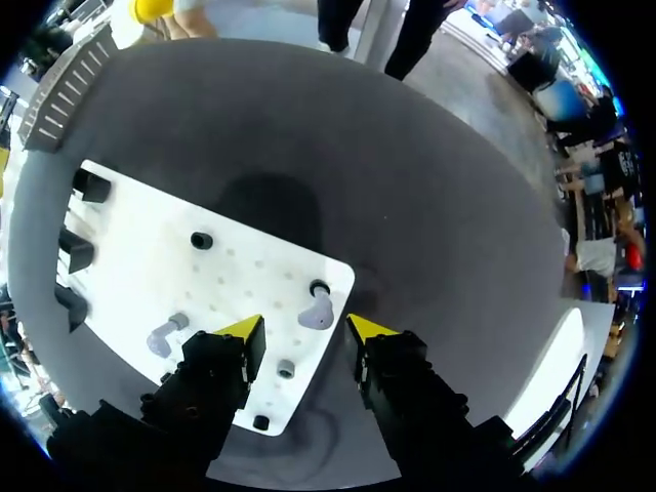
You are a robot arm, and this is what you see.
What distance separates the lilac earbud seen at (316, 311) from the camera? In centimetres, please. Approx. 9.9 centimetres.
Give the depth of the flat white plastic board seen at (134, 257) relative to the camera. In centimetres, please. Approx. 12.4 centimetres.
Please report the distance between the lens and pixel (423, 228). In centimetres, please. Approx. 14.2 centimetres.
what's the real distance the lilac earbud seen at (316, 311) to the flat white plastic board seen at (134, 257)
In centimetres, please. Approx. 14.2 centimetres.
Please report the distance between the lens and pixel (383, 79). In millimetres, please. Approx. 149 millimetres.
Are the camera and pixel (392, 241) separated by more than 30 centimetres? No.
